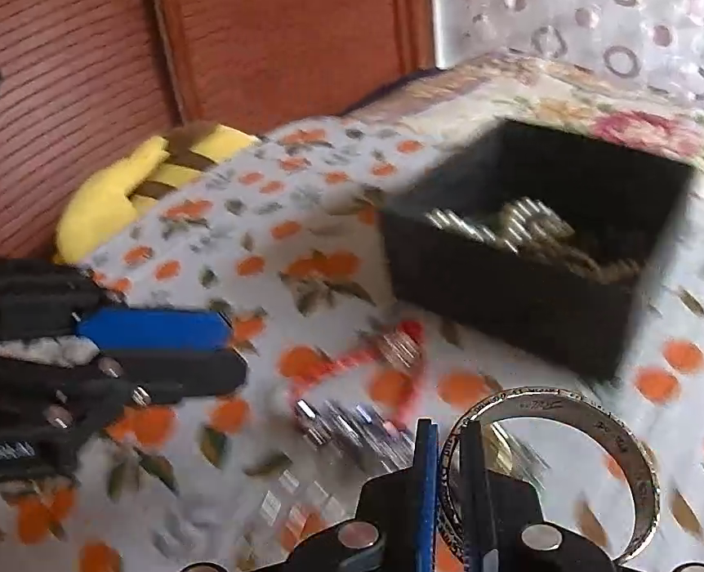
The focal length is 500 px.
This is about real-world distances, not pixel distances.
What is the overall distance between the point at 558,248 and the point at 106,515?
0.263 meters

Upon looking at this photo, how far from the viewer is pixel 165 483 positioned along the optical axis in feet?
0.670

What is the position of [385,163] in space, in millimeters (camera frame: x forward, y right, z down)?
(398, 25, -99)

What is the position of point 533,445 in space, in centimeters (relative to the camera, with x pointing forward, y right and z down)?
(18.4, 7.1, 6.4)

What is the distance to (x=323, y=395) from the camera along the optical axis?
227 mm

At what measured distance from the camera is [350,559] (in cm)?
7.2

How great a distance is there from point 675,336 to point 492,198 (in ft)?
0.469

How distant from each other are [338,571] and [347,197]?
31.4 centimetres

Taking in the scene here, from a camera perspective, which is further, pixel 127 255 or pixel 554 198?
pixel 127 255

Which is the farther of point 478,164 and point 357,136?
point 357,136

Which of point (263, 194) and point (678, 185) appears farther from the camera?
point (263, 194)

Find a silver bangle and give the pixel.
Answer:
(614,424)

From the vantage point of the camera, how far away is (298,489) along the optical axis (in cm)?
19.2

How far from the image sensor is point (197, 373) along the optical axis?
6.39 inches

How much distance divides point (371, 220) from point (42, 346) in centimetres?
24.8

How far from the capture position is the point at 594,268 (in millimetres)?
235

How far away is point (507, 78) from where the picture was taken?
4.093ft

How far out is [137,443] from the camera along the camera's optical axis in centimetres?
22.5
